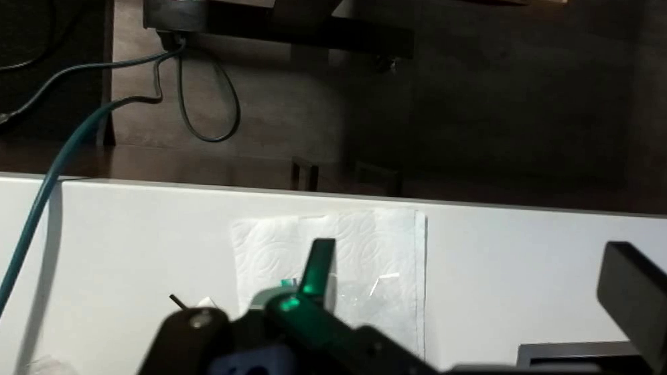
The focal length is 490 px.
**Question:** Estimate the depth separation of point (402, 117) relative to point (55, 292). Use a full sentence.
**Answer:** Behind point (55, 292), at a greater camera distance, sits point (402, 117), by 95.4 centimetres.

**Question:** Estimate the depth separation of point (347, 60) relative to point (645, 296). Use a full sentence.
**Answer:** Behind point (645, 296), at a greater camera distance, sits point (347, 60), by 121.9 centimetres.

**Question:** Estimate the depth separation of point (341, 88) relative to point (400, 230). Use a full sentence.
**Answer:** Behind point (400, 230), at a greater camera distance, sits point (341, 88), by 85.9 centimetres.

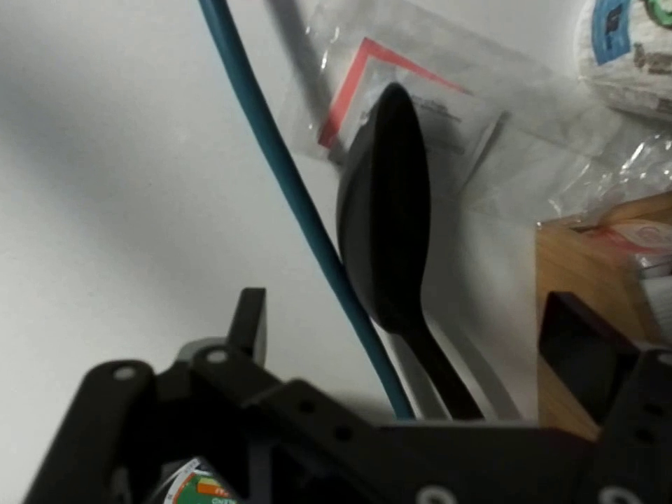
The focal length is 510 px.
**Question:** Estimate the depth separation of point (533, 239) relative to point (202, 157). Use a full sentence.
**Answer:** Behind point (202, 157), at a greater camera distance, sits point (533, 239), by 4.8 centimetres.

